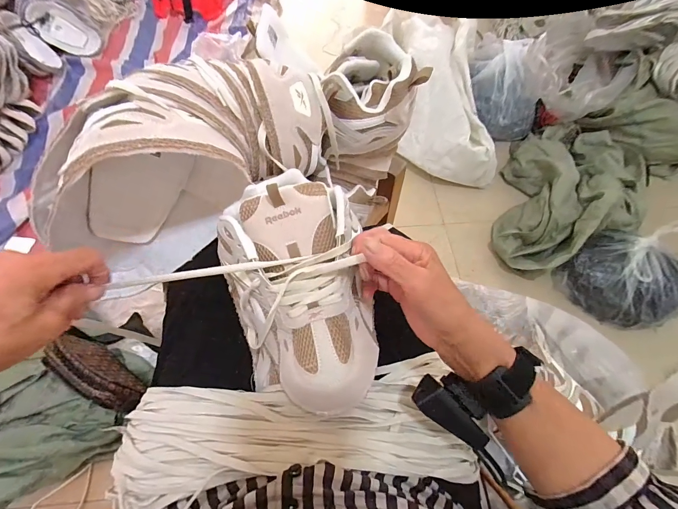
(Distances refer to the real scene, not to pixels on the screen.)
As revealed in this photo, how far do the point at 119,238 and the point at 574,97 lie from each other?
1.207m

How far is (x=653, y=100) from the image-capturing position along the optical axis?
1009 millimetres

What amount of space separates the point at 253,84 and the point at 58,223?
225 millimetres

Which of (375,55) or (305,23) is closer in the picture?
(375,55)

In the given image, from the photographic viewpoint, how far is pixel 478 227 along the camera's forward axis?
40.13 inches

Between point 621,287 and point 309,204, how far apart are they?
87.4 cm

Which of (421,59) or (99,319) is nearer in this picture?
(99,319)

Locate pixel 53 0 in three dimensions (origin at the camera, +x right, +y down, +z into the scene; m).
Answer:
(-1.170, -1.039, 1.339)

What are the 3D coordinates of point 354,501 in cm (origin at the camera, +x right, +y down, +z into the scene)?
(1.3, 20.0, 26.6)

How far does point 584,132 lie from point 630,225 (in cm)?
39.1

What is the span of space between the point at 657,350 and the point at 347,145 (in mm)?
963

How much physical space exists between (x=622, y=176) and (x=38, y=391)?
64.37 inches

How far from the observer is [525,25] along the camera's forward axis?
1.454m

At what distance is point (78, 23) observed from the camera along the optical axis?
1.381m

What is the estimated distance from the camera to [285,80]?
0.360m

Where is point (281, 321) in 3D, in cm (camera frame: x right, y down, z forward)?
(-5.5, 6.4, 31.1)

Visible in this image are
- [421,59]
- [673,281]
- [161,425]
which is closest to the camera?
[161,425]

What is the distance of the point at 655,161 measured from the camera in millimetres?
1086

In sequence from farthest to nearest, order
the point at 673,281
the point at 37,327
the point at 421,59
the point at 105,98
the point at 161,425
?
the point at 421,59 → the point at 673,281 → the point at 161,425 → the point at 105,98 → the point at 37,327

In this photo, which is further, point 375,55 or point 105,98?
point 375,55

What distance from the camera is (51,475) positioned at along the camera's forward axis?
681mm

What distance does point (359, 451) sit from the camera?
0.303 metres

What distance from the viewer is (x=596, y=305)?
826 millimetres
